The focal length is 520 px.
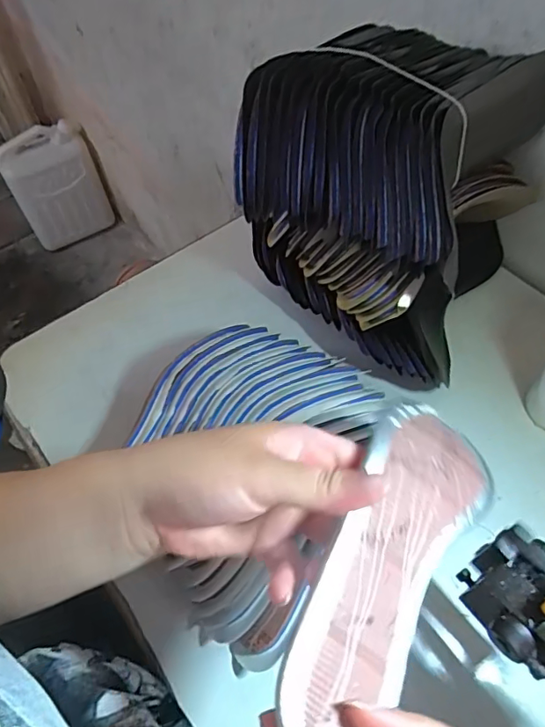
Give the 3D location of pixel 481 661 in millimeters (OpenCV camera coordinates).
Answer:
(156, 223, 378)

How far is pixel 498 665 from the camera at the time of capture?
14.72 inches

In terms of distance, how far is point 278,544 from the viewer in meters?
0.269

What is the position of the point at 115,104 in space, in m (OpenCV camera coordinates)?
(-0.369, -0.606, 1.237)

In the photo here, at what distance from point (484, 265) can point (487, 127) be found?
17.4cm

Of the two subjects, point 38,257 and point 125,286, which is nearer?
point 125,286

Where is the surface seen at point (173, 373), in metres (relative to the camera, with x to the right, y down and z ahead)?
(-0.086, 0.009, 0.449)

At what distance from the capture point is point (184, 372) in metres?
0.447

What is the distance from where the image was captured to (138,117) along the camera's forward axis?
1.174 m

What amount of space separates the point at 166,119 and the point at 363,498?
1.061 m

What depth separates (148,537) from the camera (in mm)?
252

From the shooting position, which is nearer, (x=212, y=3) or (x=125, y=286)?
(x=125, y=286)

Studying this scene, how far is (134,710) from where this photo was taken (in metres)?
0.280

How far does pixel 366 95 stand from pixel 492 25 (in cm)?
17.3

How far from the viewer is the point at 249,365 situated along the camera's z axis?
0.449m

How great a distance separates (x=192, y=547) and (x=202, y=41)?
0.798 meters

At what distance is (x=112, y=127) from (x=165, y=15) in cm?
55.2

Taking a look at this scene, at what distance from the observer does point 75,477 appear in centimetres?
26.6

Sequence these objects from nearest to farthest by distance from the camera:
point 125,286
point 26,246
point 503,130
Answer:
point 503,130
point 125,286
point 26,246

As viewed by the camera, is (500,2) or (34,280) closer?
(500,2)

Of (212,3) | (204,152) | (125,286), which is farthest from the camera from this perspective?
(204,152)

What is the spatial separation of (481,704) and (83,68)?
60.83 inches

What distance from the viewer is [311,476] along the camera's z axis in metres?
0.231
